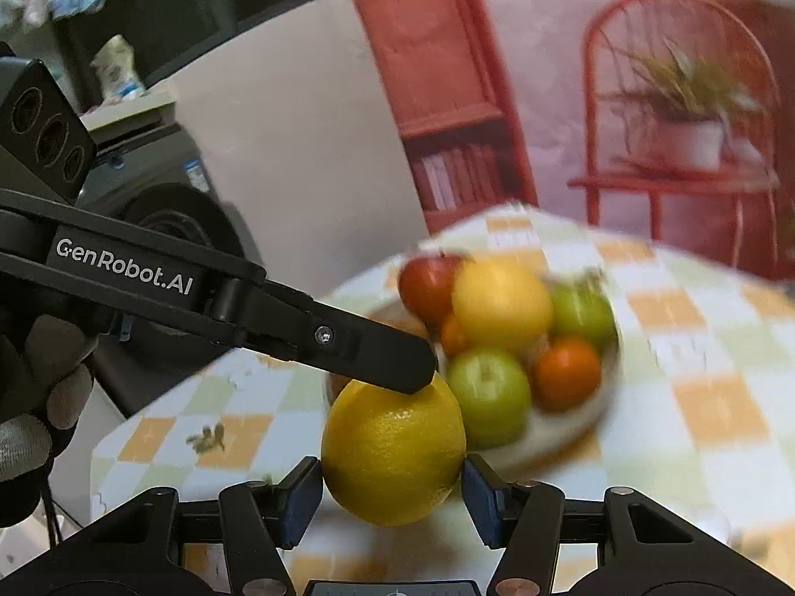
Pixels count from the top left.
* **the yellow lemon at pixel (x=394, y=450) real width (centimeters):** 4.6
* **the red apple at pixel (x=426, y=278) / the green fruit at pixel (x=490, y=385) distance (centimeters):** 11.3
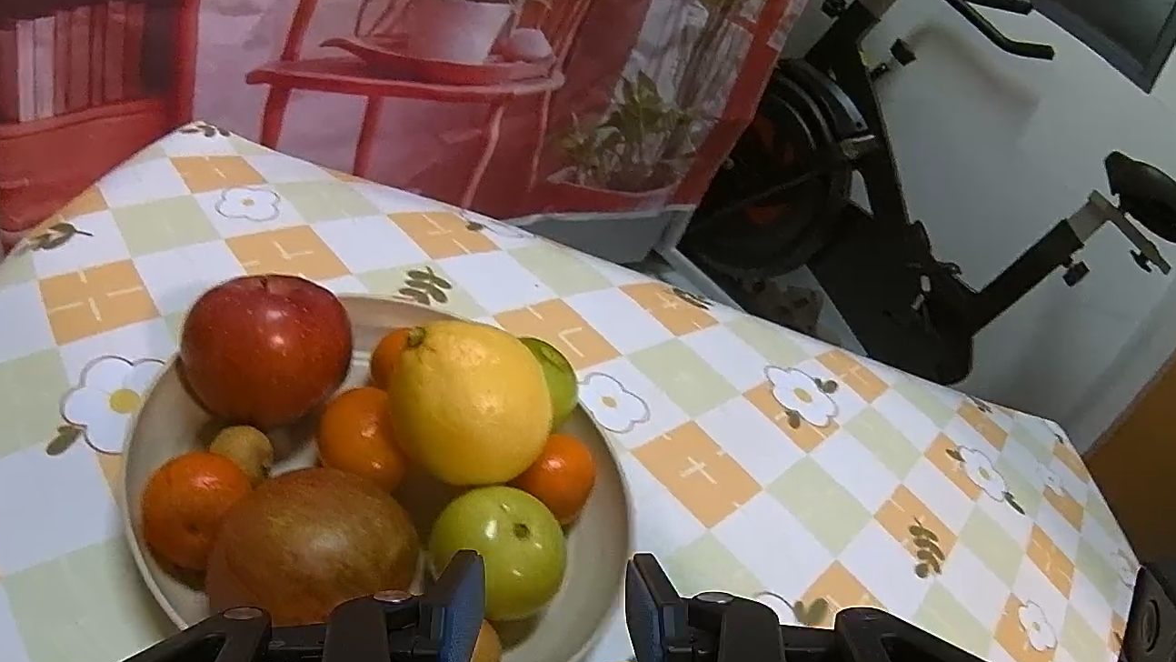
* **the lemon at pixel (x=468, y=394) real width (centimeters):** 5.7
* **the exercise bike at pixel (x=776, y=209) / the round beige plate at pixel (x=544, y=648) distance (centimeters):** 130.2
